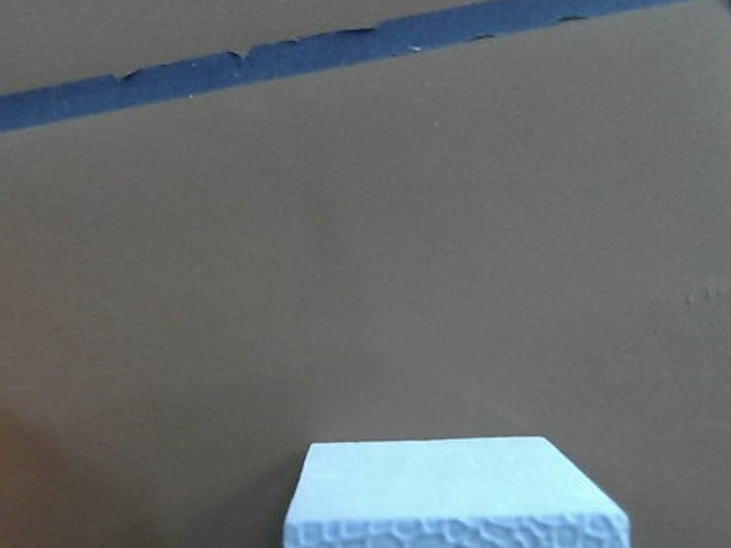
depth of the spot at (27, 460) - 18.8 centimetres
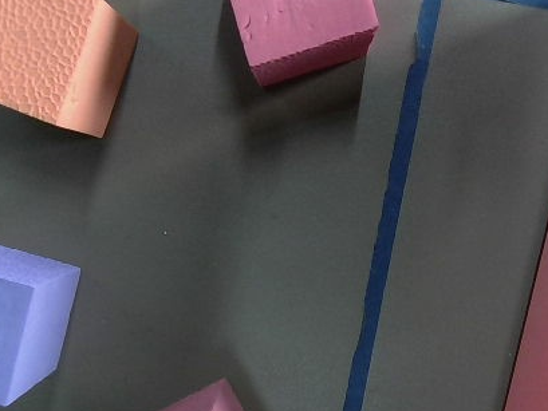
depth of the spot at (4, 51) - 28.4 centimetres
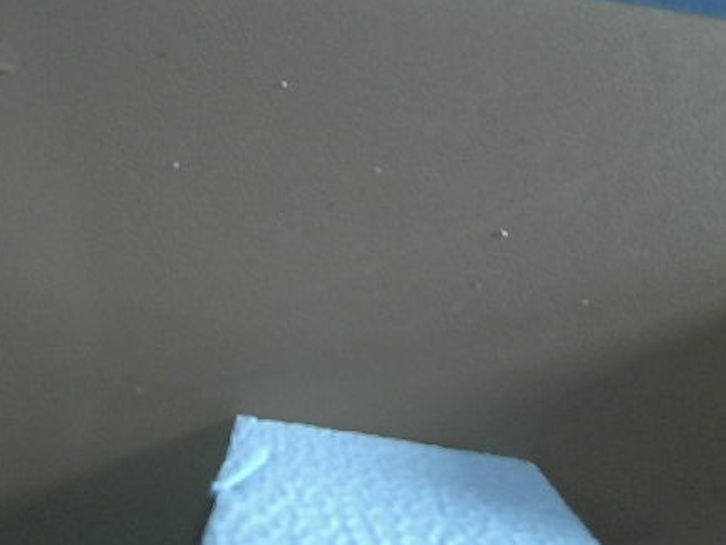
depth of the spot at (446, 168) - 15.1 centimetres
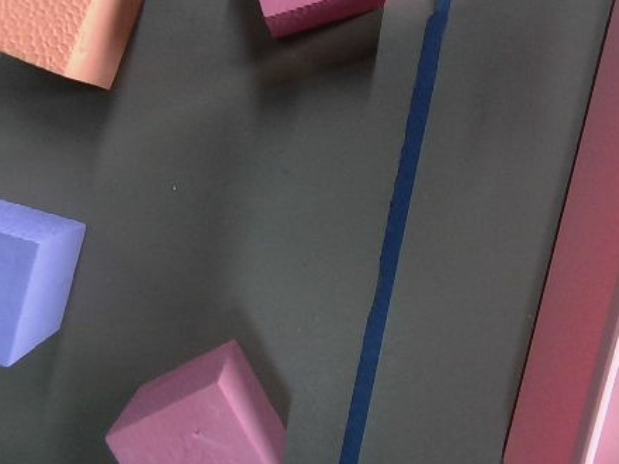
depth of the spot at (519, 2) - 32.7 centimetres
